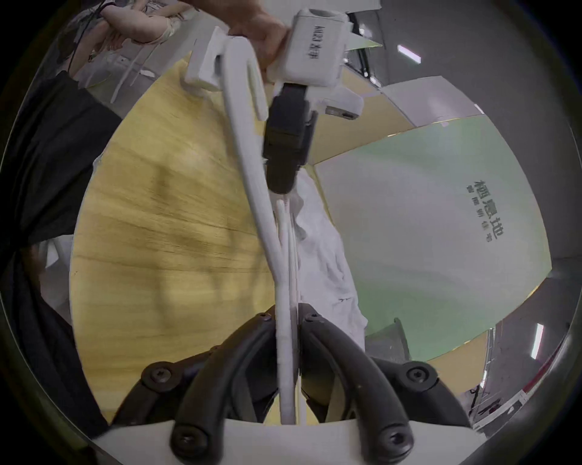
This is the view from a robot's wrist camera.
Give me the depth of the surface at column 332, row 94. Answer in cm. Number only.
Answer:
13.5
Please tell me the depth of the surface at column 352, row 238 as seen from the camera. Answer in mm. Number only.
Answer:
754
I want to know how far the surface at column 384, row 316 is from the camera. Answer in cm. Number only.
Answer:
62.2
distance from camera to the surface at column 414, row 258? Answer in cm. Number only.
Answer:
61.7
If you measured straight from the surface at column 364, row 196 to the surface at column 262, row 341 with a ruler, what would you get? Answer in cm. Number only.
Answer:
81.3
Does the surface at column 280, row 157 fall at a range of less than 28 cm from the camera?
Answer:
Yep
